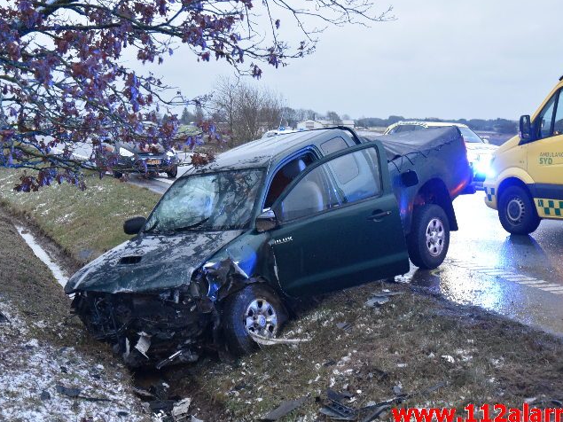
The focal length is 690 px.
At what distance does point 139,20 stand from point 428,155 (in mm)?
3864

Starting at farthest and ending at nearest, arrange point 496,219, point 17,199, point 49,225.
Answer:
point 17,199 > point 49,225 > point 496,219

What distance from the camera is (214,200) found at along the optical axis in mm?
7105

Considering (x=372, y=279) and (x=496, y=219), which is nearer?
(x=372, y=279)

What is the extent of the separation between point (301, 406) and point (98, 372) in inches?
80.5

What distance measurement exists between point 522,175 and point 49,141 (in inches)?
288

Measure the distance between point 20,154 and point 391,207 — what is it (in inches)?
147

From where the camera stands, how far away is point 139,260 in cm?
642

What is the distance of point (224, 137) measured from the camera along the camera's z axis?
743 centimetres

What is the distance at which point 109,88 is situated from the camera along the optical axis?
6.16m

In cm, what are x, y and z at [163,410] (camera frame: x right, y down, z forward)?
(-100, 169, 588)

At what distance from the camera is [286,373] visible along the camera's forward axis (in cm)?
576

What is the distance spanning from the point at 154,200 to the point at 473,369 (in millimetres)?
13020

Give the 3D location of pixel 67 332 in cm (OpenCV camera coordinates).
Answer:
(-218, 124, 708)

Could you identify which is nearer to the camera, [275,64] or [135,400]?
[135,400]

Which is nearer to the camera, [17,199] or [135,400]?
[135,400]

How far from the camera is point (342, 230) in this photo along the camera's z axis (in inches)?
268

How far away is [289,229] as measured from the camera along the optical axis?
660cm

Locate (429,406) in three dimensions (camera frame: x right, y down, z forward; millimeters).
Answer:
(976, 1289, 4559)

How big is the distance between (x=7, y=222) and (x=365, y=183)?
14.5 m

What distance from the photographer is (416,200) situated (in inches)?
338

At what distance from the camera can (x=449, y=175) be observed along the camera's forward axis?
8.87m

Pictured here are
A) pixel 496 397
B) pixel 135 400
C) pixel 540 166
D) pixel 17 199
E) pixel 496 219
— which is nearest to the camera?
pixel 496 397
